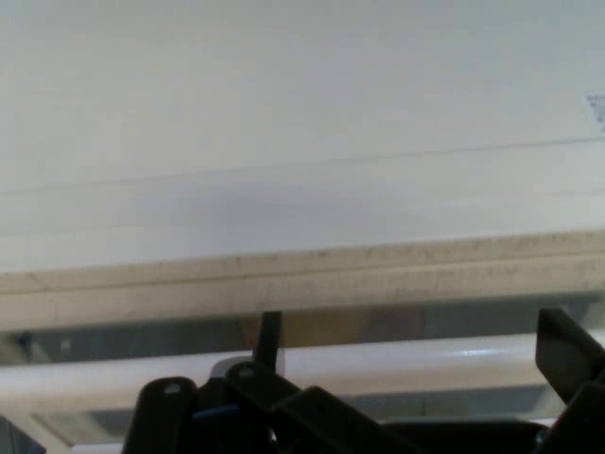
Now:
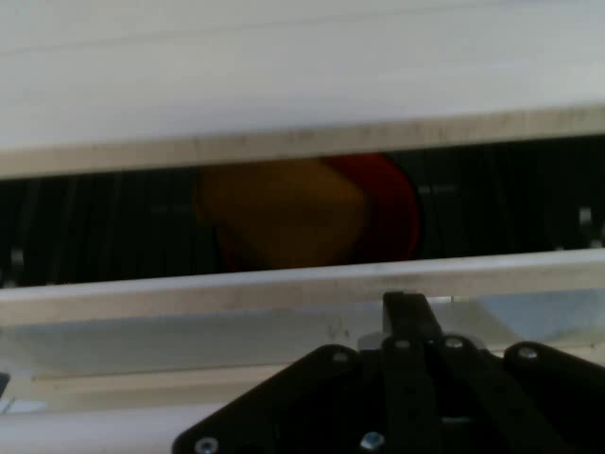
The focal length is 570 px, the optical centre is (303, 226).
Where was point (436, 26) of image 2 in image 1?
[423, 169]
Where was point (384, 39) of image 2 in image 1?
[383, 179]
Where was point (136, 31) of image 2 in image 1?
[190, 171]
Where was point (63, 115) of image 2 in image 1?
[136, 240]
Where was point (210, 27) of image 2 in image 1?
[248, 168]
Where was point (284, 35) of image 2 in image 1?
[305, 175]
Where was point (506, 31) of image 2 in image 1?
[478, 174]
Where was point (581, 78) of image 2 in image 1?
[536, 213]
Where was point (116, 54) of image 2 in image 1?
[175, 190]
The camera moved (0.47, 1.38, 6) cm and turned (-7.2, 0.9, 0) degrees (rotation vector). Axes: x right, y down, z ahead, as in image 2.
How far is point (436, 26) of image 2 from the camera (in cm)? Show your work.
Same point in image 1: (423, 169)
Lens distortion: small
With the camera's turn undone = (423, 169) rotated by (7.2, -0.9, 0) degrees = (416, 96)
Disparity in y = 96 − 26 = 70 px
Pixels from centre = 96 − 226 = -130 px
Depth = (focal length × move down − pixels from centre × move ahead) / disparity = (570 × 1.38 − (-130) × 6) / 70 = (786.6 − (-780)) / 70 = 1566.6 / 70 = 22.4 cm
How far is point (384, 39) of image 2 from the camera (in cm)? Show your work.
Same point in image 1: (383, 179)
Lens distortion: small
With the camera's turn undone = (383, 179) rotated by (7.2, -0.9, 0) degrees = (375, 106)
Disparity in y = 106 − 39 = 67 px
Pixels from centre = 106 − 226 = -120 px
Depth = (focal length × move down − pixels from centre × move ahead) / disparity = (570 × 1.38 − (-120) × 6) / 67 = (786.6 − (-720)) / 67 = 1506.6 / 67 = 22.5 cm
